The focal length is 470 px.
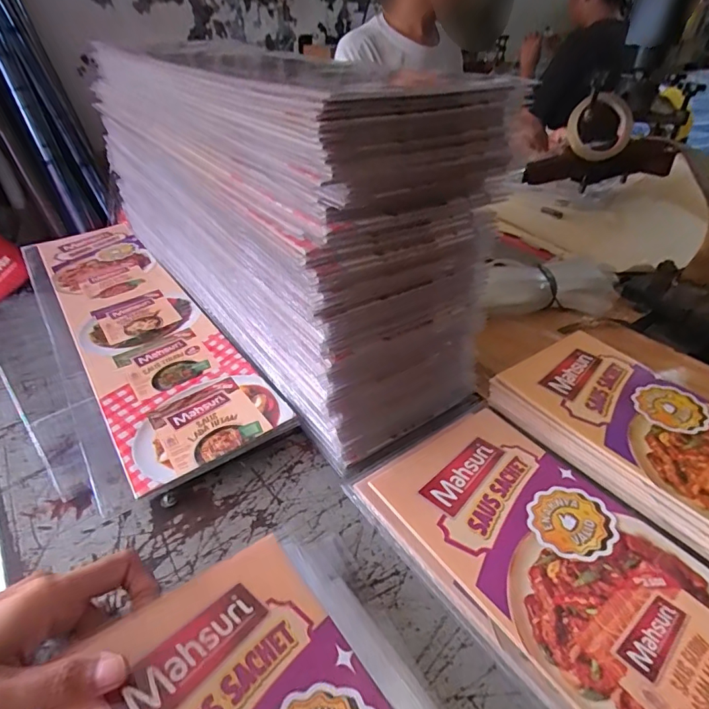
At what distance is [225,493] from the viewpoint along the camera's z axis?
1.122 ft

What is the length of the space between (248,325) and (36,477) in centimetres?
19.2

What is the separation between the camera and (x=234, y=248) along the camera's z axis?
13.41 inches

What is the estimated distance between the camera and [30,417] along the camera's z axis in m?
0.40

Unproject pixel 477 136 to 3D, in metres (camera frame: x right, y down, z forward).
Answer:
(0.069, -0.121, 0.263)

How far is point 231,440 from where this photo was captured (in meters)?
0.35

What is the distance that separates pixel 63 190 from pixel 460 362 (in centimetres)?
247.8

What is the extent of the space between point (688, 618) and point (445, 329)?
0.22 meters

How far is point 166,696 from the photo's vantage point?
0.696 feet

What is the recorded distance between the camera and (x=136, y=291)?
0.56 m

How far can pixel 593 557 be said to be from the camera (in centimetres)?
29.3

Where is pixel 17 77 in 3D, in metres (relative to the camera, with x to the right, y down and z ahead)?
(-1.344, -1.106, 1.884)

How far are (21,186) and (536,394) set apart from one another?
2.53m

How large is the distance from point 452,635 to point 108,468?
264 millimetres

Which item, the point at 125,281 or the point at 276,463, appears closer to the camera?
the point at 276,463

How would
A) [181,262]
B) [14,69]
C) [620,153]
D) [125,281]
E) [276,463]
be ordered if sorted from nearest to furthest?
1. [276,463]
2. [181,262]
3. [125,281]
4. [620,153]
5. [14,69]

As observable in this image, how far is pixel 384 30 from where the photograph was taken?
1039 mm

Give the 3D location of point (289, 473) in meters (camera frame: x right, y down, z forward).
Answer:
(-0.049, 0.090, 0.357)

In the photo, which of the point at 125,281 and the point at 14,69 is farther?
the point at 14,69

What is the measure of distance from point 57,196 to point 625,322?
8.379ft

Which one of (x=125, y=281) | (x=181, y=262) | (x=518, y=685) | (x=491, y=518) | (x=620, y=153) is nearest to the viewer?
(x=518, y=685)

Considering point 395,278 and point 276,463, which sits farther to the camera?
point 276,463

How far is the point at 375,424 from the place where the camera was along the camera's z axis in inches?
13.92
